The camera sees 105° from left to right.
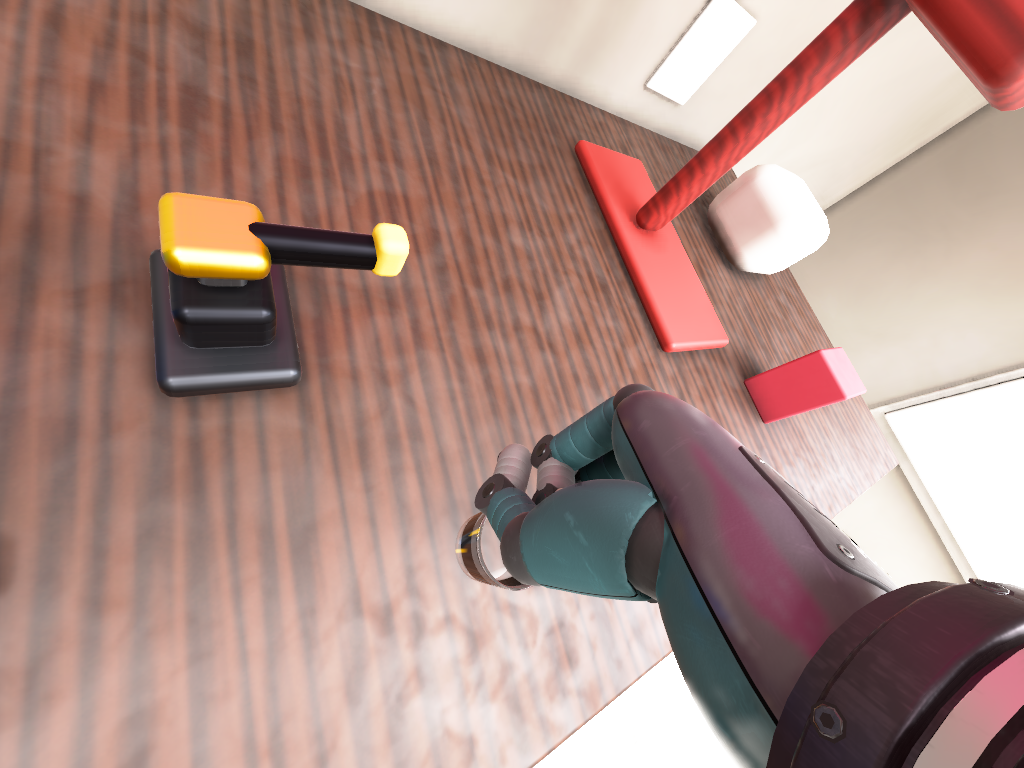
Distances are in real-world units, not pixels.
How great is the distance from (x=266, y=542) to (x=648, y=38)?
3.329ft

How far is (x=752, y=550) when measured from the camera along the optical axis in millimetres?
71

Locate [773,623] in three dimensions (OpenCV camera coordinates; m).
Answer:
(0.041, 0.038, 0.061)

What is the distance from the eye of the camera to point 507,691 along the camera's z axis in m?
0.32

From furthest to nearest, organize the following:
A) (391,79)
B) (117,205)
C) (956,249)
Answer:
(956,249)
(391,79)
(117,205)

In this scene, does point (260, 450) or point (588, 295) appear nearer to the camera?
point (260, 450)

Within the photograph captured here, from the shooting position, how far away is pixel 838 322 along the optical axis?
5.520 feet

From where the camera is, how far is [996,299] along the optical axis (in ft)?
4.36

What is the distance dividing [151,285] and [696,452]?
0.38 metres

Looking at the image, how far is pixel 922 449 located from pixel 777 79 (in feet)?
5.50

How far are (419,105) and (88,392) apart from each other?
520mm

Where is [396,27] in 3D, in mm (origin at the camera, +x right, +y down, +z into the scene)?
(-177, -547, 601)

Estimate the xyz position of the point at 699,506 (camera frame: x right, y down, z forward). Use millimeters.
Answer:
(40, 26, 83)

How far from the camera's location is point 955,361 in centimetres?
141.9

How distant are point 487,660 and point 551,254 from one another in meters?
0.50

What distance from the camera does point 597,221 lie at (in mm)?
677

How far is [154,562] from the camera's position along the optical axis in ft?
0.81

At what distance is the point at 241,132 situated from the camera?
1.304 ft

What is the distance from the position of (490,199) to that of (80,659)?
574mm

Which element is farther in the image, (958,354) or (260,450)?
(958,354)

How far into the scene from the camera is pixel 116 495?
0.25 meters

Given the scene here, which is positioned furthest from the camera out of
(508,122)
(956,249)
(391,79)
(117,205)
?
(956,249)

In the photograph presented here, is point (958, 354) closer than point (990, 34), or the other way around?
point (990, 34)
